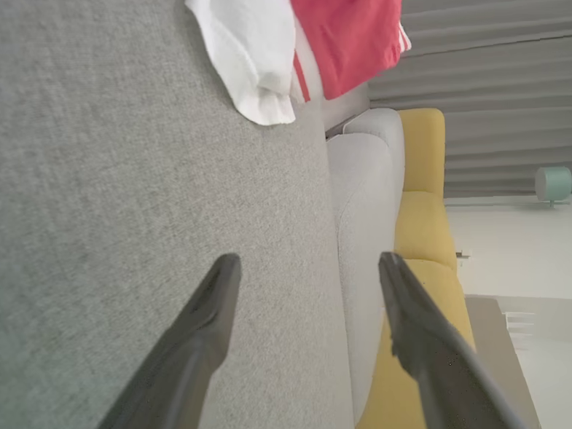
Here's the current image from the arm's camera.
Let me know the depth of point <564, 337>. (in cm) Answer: Estimated at 179 cm.
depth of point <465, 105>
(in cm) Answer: Around 333 cm.
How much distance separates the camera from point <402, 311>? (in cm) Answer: 8 cm or so.
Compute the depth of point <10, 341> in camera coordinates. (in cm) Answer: The camera is 9 cm from point <10, 341>.
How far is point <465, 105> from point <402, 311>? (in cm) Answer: Looks like 381 cm.
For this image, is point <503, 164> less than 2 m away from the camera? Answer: no
